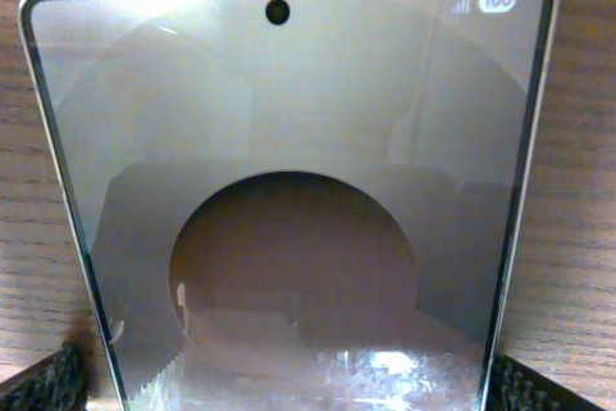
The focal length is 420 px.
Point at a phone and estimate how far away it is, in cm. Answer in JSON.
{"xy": [291, 136], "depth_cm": 6.7}
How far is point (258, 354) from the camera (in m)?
0.086
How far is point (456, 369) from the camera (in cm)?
8.7
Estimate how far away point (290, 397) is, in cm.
8.9
